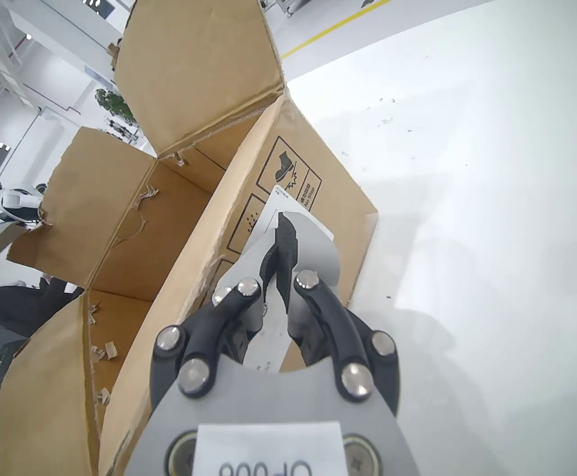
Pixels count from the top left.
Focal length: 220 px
Prompt: Which one is closer up, pixel <298, 215> or pixel <85, 151>?
Response: pixel <298, 215>

Prompt: Ranking pixel <410, 125> and pixel <204, 237> by distance from the camera, which comes out farther?
Response: pixel <410, 125>

Prompt: distance camera pixel <145, 289>
Measure in mm.
Response: 354mm

Prompt: Give the depth of pixel <46, 156> relative to the camera. Measure in mm.
Response: 5135mm

